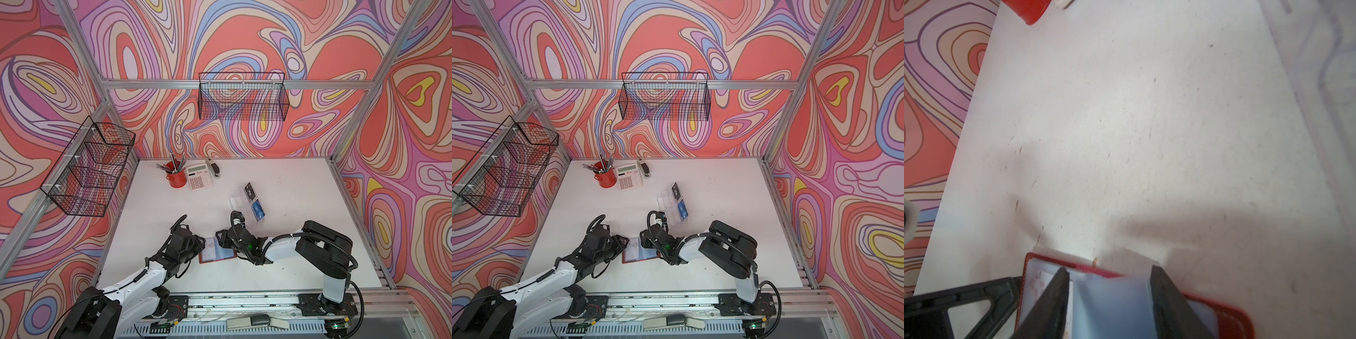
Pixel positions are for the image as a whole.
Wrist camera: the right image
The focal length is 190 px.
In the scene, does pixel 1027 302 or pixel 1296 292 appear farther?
pixel 1027 302

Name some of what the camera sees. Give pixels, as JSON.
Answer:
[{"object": "pale sleeve", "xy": [1112, 308]}]

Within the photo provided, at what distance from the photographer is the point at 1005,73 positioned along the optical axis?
309mm

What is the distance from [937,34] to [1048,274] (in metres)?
0.584

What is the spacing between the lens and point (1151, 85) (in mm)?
135

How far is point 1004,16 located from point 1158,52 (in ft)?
1.515

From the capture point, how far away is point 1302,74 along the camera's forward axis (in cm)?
9.3

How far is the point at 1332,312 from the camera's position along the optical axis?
0.241ft

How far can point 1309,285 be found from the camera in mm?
77

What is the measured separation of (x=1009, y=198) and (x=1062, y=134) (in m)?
0.101

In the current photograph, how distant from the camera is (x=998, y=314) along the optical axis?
107 millimetres

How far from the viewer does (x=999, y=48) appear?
0.363m

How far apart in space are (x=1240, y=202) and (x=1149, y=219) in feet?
0.150

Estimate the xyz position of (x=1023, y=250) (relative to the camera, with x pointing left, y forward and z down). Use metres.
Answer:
(0.101, 0.170, 0.073)

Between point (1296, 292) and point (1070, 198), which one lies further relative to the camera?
point (1070, 198)

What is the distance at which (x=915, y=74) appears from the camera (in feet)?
1.164

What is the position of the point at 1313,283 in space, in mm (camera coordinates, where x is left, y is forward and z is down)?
(-65, 77, 38)

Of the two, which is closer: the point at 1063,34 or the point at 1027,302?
the point at 1027,302
